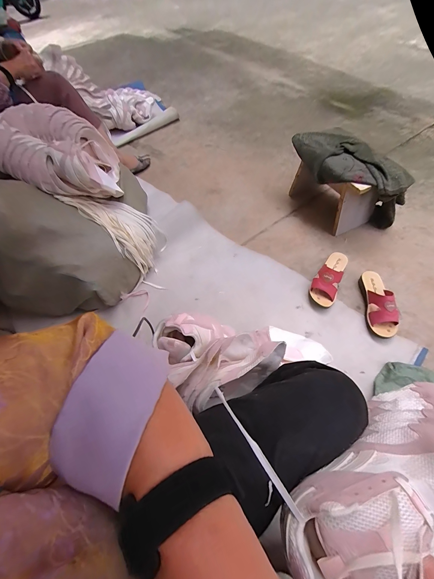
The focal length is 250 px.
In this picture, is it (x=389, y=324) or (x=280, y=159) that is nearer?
(x=389, y=324)

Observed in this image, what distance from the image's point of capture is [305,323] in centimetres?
82.0

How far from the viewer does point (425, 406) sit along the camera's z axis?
350mm

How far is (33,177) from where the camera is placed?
75.9 cm

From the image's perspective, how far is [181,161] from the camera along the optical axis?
130.8 cm

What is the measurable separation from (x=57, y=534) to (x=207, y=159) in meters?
1.459

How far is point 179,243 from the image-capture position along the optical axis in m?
1.020

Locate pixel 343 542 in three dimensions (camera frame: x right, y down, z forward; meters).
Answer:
(0.123, 0.246, 0.250)

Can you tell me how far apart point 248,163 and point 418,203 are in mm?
787

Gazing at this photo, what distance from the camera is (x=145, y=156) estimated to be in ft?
4.275

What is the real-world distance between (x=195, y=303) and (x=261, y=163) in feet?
2.894

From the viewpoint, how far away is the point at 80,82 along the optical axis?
1049mm

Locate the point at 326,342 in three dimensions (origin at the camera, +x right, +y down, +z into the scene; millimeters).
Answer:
(333, 162, 779)

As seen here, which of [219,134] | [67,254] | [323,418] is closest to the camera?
[323,418]

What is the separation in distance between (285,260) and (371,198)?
37.6 centimetres

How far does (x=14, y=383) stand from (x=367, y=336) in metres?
0.844

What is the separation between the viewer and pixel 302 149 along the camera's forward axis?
3.025ft

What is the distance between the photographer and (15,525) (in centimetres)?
12.6

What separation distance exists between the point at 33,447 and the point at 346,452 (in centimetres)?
33.6

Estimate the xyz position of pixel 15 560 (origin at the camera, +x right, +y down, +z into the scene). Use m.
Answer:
(-0.097, 0.130, 0.122)

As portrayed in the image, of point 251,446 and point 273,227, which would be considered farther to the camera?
point 273,227

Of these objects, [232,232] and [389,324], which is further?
[232,232]

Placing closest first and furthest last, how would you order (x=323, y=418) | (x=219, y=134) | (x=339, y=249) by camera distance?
(x=323, y=418)
(x=339, y=249)
(x=219, y=134)
